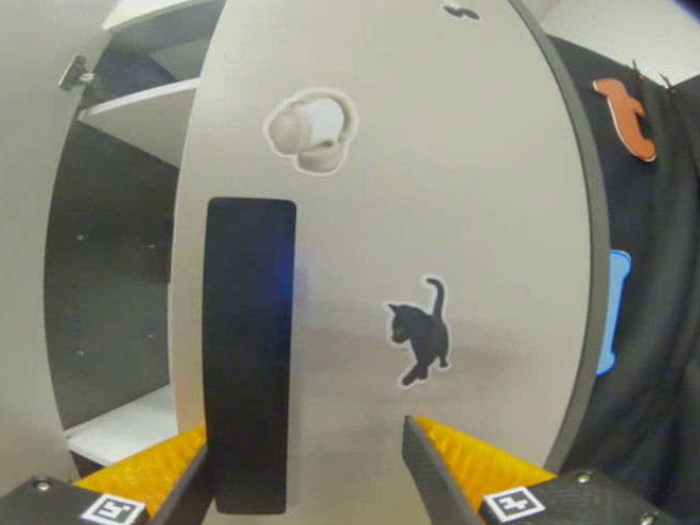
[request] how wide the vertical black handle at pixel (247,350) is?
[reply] About 32 millimeters.
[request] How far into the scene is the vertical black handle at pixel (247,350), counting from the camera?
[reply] Depth: 118 millimeters.
